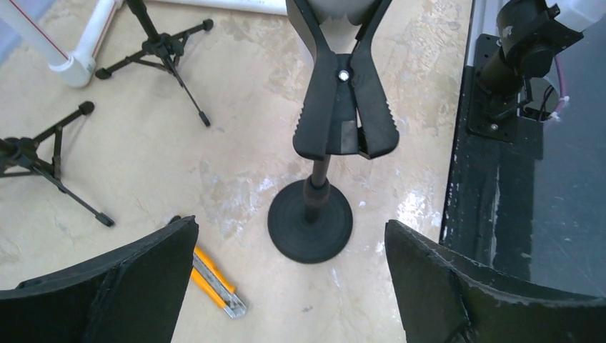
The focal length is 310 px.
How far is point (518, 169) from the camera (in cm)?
43.2
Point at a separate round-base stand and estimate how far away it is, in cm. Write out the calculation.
Location: (310, 242)
Endpoints: (272, 202), (347, 240)
Size in the image = sqrt((347 - 272)**2 + (240 - 202)**2) = 84 px
Real size ~ 10.7 cm
Distance from the camera = focal length * real size / size in the image = 310 * 10.7 / 84 = 39.5 cm
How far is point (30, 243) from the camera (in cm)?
38.0
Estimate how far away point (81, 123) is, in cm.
44.3
